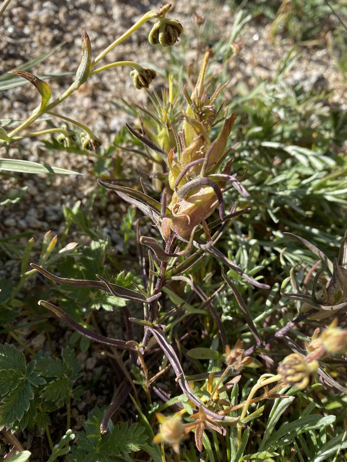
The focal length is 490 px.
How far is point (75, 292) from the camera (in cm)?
13.9
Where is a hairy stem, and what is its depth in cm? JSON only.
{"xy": [158, 287], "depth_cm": 12.2}
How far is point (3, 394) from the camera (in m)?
0.121
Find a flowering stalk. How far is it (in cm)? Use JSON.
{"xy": [85, 74], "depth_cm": 12.5}
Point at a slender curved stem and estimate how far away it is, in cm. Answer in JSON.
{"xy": [249, 399], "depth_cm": 11.6}
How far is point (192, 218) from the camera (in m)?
0.107
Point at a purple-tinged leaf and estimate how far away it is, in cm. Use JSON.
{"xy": [94, 285], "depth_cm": 12.0}
